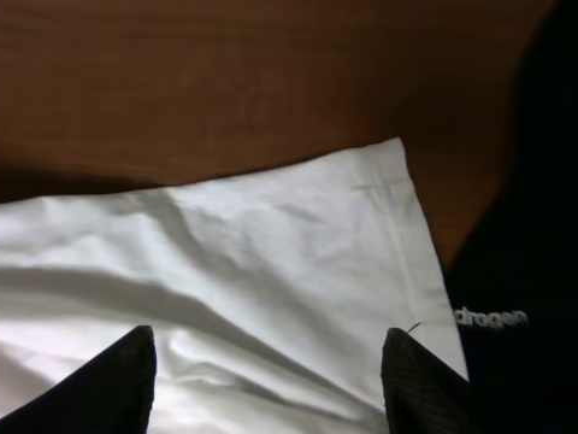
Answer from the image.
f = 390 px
[request] The spot at (310, 328) and the spot at (438, 404): distance (millimetres)?
[reply] Looks like 171 millimetres.
[request] How far does the camera sit from the spot at (74, 328) (millimetres)?
[reply] I'd say 245 millimetres.
[request] Tell me if the spot at (310, 328) is farther away than the spot at (438, 404).
[reply] yes
[request] Tell me how far into the scene the spot at (155, 411) sits, measured from the camera. (Unit: millimetres)
[reply] 233 millimetres or so.
[request] Let me know the depth of the spot at (473, 191). (Unit: millimetres)
[reply] Around 226 millimetres.
[request] The spot at (174, 386) — depth (millimetres)?
[reply] The spot at (174, 386) sits about 236 millimetres away.
[request] How far into the scene is the spot at (128, 128), counting from the camera (millimetres)?
[reply] Approximately 250 millimetres.
